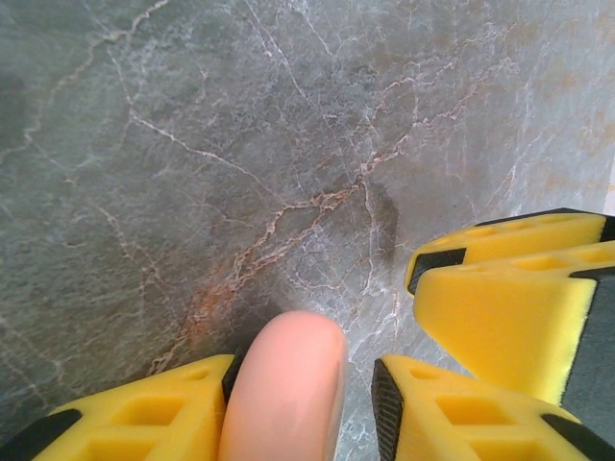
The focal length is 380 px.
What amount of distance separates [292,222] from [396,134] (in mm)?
52

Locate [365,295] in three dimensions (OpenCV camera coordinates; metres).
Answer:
(0.022, 0.022, 0.132)

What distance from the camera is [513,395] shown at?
0.224 feet

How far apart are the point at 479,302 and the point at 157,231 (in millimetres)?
75

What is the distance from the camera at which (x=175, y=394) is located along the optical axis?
69 millimetres

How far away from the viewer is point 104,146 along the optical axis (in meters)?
0.066

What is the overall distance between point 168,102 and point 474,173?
0.150 metres

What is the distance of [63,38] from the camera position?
0.194 ft

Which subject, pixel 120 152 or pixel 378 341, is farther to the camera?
pixel 378 341

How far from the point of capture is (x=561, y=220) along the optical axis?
0.426ft

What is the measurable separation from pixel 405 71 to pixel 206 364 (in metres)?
0.107

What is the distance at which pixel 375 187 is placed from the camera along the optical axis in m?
0.124

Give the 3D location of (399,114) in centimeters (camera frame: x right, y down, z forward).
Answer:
(3.2, -3.9, 12.6)

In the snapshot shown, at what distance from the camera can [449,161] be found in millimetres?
157

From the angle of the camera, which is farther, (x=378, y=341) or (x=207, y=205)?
(x=378, y=341)

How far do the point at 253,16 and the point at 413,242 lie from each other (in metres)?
0.101

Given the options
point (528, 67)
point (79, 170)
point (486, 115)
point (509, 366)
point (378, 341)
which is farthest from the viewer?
point (528, 67)

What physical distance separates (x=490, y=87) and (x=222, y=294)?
15.7cm

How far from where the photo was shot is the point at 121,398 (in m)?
0.066

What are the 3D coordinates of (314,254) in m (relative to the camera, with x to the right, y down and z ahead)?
(0.003, 0.007, 0.110)

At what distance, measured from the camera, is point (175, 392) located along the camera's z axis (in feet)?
0.228

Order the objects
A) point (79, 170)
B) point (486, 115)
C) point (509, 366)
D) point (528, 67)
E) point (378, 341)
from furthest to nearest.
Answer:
point (528, 67) > point (486, 115) > point (378, 341) > point (509, 366) > point (79, 170)

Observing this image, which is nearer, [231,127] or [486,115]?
[231,127]
